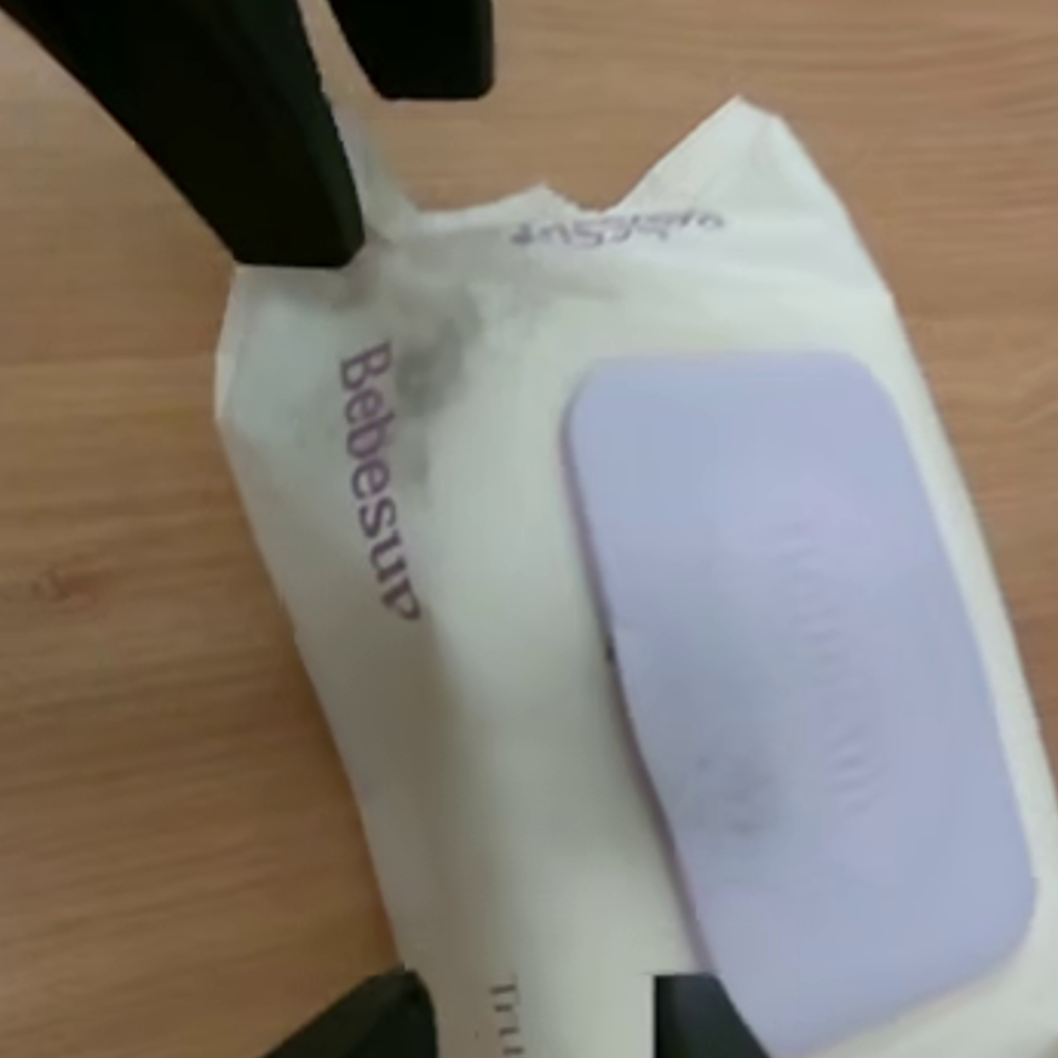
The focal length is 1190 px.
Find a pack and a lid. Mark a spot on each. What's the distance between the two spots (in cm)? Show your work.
Pack: pixel (446, 654), depth ≈ 18.0 cm
Lid: pixel (798, 697), depth ≈ 19.0 cm
Gap in the image plane ≈ 5.5 cm
Depth gap = 19.0 − 18.0 = 1.0 cm
Total distance = √(gap in the image plane² + depth gap²) = √(5.5² + 1.0²) = 5.6 cm
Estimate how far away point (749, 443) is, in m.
0.20
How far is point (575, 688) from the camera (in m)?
0.18
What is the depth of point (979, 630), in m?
0.22
